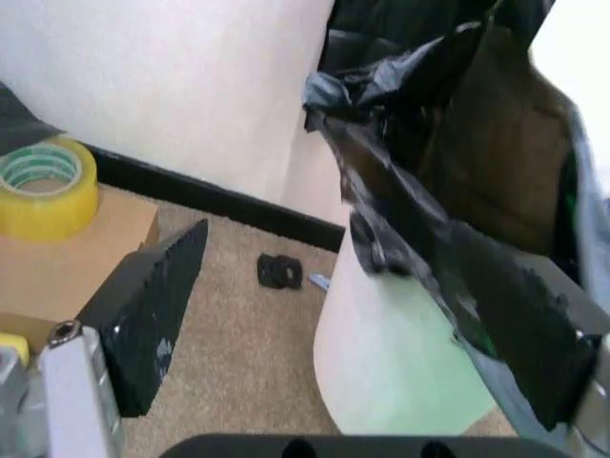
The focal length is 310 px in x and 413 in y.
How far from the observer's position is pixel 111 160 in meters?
0.53

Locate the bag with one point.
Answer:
[447,239]

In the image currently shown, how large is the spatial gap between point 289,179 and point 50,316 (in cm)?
38.4

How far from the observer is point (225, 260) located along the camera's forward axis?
551 mm

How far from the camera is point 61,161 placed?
0.43 m

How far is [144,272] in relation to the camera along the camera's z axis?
8.5cm

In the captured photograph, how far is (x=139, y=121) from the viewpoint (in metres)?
0.51

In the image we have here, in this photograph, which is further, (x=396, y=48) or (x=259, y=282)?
(x=259, y=282)

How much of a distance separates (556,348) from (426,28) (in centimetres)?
42.6

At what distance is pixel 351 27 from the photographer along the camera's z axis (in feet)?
1.31

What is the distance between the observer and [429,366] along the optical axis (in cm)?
25.6

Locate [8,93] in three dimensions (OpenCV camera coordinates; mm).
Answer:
(-439, -156, 446)

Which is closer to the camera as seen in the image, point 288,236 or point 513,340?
point 513,340

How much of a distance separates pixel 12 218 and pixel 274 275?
1.202ft

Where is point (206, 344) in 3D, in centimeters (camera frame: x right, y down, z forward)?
(-14.7, 12.2, 45.2)

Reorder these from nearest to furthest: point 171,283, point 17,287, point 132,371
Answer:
point 132,371, point 171,283, point 17,287

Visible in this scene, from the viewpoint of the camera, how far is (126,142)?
0.53 metres

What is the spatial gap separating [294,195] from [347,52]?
0.24 metres
